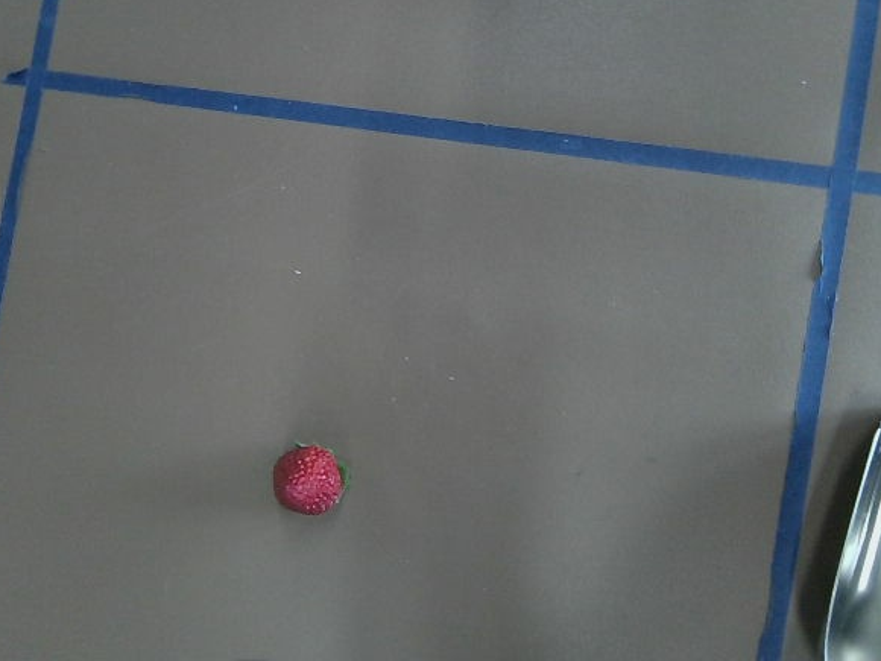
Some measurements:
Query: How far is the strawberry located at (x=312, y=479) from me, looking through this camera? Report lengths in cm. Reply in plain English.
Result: 31.2 cm or so.
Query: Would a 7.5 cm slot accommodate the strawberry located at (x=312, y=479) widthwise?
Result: Yes.
